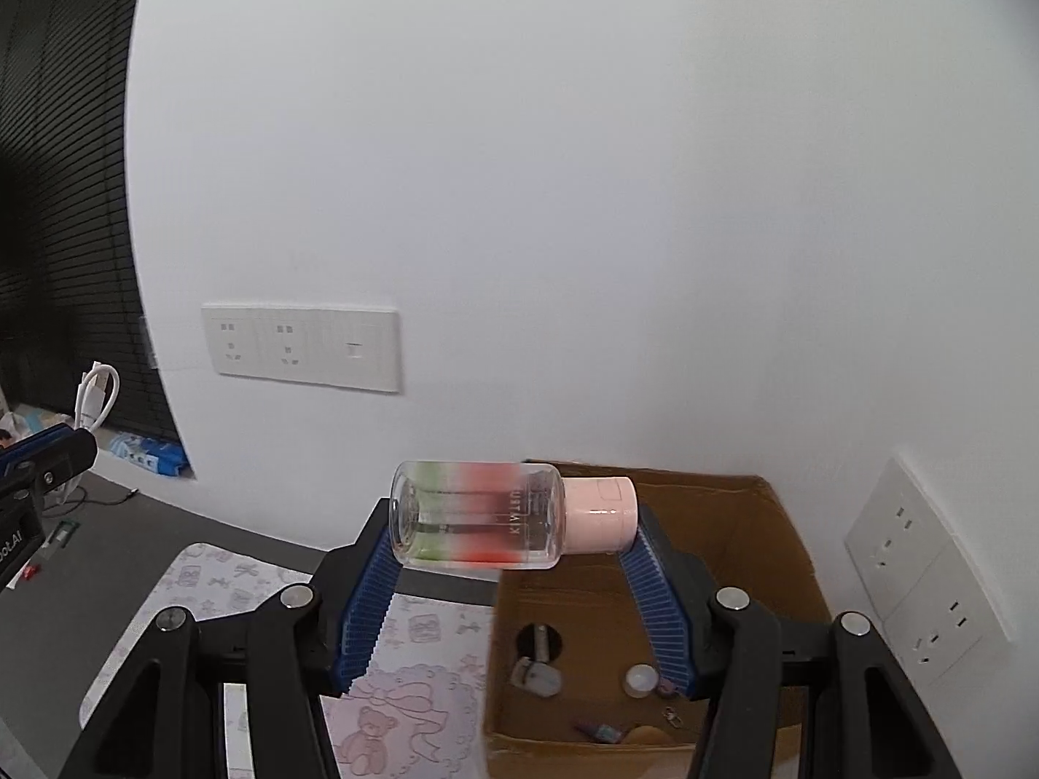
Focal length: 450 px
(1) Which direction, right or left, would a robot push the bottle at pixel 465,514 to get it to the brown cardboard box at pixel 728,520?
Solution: Right.
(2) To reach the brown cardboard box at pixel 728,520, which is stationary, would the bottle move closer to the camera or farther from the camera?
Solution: Farther.
